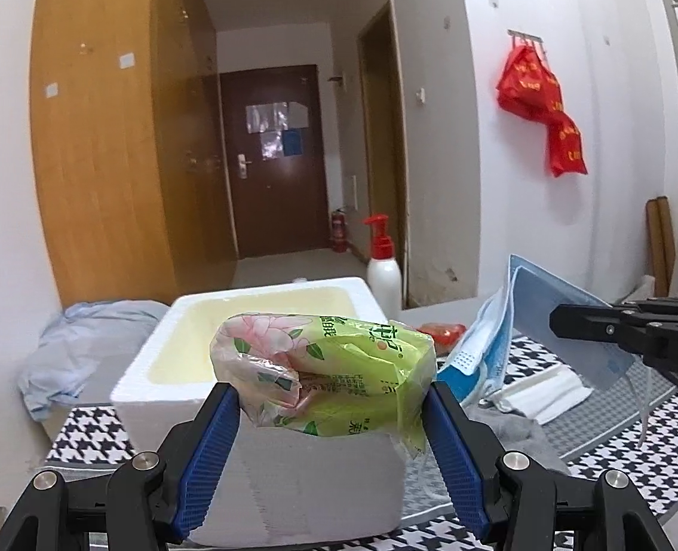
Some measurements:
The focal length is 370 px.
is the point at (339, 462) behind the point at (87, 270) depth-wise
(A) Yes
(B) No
B
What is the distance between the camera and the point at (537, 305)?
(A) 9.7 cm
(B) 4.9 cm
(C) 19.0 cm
C
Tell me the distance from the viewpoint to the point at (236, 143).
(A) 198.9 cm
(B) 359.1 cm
B
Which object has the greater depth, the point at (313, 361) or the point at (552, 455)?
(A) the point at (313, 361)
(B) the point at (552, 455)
B
